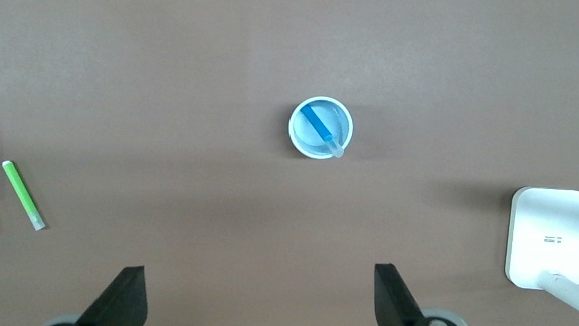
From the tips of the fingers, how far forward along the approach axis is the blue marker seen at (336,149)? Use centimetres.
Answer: approximately 39.1cm
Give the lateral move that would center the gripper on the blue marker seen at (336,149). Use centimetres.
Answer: right 8.6cm
